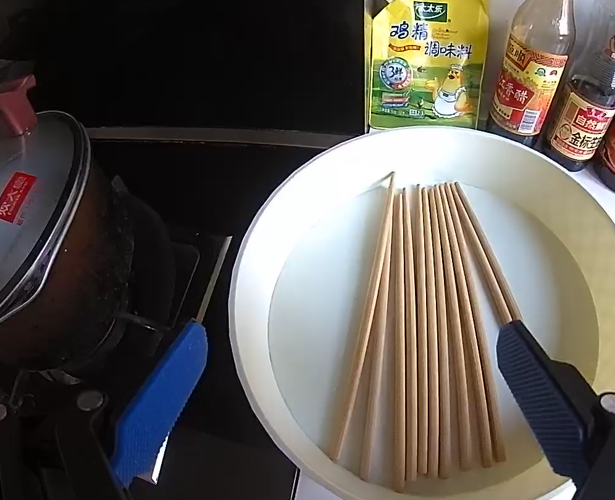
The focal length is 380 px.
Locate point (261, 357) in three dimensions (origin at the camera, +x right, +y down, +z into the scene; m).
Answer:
(-0.032, 0.072, 0.246)

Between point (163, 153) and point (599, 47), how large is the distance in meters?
0.492

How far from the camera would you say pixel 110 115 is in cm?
45.2

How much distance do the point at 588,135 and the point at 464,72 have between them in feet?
0.497

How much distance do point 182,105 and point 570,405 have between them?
0.454 metres

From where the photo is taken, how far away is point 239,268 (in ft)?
0.777

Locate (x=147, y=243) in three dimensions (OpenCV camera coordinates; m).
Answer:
(-0.135, -0.003, 0.300)

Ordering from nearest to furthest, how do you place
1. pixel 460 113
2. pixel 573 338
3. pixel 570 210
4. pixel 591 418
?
1. pixel 591 418
2. pixel 573 338
3. pixel 570 210
4. pixel 460 113

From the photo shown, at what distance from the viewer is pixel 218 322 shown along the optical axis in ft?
1.006

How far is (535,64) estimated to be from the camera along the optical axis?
26.9cm

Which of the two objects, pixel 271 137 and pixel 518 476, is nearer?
pixel 518 476

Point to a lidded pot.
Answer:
(8, 237)

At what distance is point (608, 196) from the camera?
326 millimetres

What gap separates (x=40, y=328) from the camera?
18.7cm

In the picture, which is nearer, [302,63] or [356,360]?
[356,360]

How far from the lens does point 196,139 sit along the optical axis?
43.8cm

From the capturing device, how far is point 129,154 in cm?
43.8
